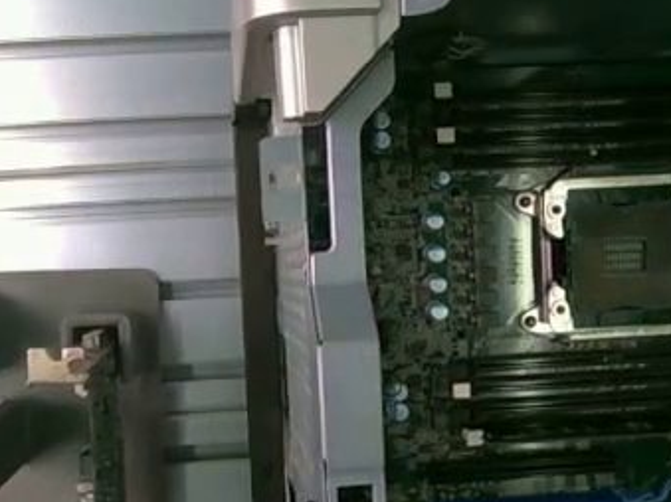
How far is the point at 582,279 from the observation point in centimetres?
37.8

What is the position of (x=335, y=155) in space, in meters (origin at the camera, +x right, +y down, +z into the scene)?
(0.000, -0.028, 0.229)

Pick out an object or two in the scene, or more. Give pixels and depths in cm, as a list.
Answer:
- gpu (101, 473): 29.2 cm

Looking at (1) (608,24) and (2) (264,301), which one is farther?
(2) (264,301)

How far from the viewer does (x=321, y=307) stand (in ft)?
0.722

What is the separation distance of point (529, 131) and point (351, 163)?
6.76 inches

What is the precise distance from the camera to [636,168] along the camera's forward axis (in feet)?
1.258

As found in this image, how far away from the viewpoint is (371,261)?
0.365m

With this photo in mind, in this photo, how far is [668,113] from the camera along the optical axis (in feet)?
1.263

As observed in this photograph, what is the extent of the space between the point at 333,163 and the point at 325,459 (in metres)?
0.084

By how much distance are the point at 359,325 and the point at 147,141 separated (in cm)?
19.8

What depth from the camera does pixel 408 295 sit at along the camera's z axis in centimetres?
36.8

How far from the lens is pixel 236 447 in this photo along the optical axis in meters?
0.375

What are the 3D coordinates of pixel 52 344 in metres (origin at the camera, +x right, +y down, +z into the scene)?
(-0.135, 0.045, 0.359)

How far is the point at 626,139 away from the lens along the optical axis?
1.256 ft

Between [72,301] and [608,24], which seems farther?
[72,301]

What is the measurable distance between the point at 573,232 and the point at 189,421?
0.668 feet

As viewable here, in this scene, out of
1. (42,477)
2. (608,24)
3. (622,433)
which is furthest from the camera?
(622,433)
